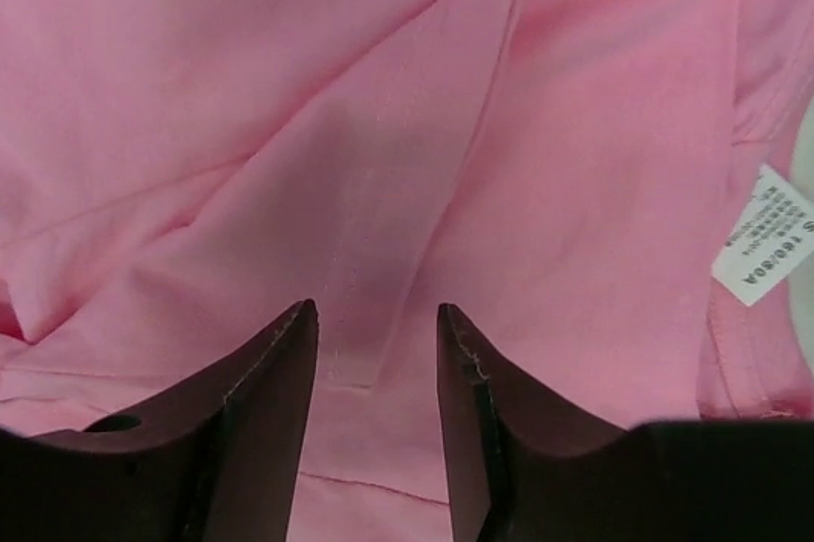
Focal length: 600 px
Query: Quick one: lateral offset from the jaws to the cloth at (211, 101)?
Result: 4.1 cm to the left
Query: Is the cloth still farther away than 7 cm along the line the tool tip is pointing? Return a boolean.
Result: false
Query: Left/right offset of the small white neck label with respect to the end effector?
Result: 11.2 cm to the right
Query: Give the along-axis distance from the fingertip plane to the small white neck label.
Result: 2.8 cm
